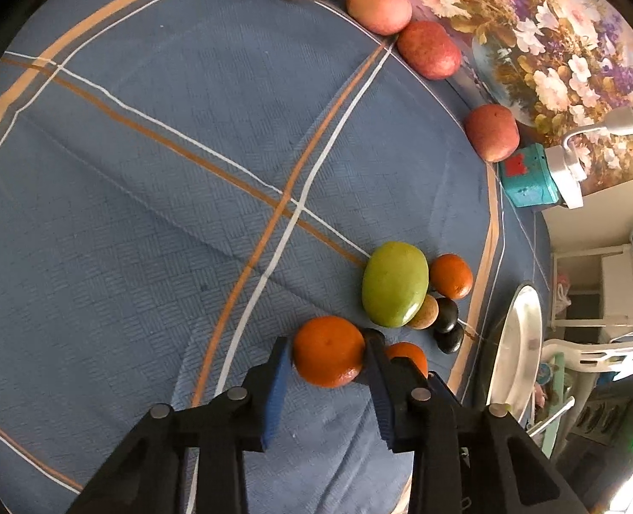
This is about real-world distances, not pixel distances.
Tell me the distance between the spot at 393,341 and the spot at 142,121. 8.1 inches
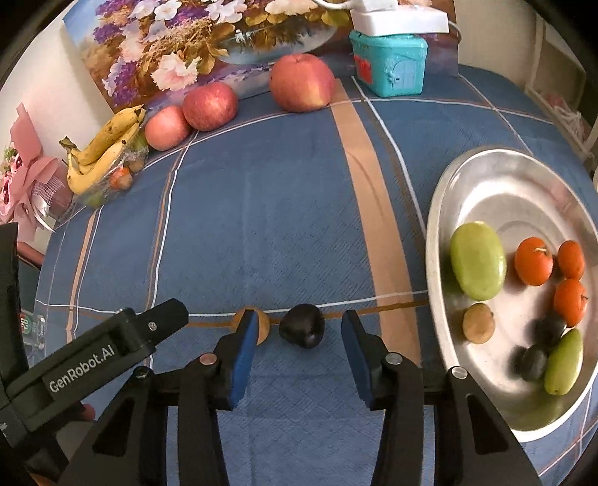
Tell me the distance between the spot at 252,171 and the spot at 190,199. 2.8 inches
